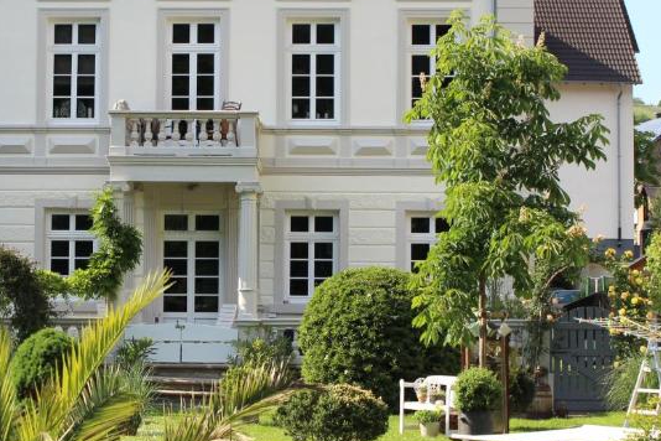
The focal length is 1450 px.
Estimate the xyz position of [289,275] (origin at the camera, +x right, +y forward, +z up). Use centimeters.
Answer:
(-78, 2723, -103)

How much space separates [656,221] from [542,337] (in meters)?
43.8

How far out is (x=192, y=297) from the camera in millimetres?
27157

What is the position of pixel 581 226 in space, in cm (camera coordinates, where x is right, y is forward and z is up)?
(361, 2130, -7)

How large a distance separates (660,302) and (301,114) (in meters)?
7.87

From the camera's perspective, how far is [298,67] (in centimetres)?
2758

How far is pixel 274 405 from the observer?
7.19m

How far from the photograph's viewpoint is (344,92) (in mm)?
27336

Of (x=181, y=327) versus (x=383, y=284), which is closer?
(x=383, y=284)

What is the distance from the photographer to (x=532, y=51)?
19.2 m

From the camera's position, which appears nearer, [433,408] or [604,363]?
[433,408]

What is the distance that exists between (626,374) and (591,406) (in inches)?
64.9

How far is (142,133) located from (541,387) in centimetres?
842

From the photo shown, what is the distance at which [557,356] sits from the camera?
74.4ft

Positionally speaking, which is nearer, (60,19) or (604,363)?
(604,363)

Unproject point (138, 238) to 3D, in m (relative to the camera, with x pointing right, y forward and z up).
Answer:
(-3.33, 24.97, -0.31)

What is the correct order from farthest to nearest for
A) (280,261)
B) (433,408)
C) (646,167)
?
(646,167)
(280,261)
(433,408)

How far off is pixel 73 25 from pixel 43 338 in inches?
654

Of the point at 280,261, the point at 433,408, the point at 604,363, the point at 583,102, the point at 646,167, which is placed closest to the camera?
the point at 433,408

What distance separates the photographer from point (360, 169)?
27.3m

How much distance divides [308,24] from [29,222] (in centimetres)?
652

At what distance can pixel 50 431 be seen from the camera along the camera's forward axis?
7.20 metres

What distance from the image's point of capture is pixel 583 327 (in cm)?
2281
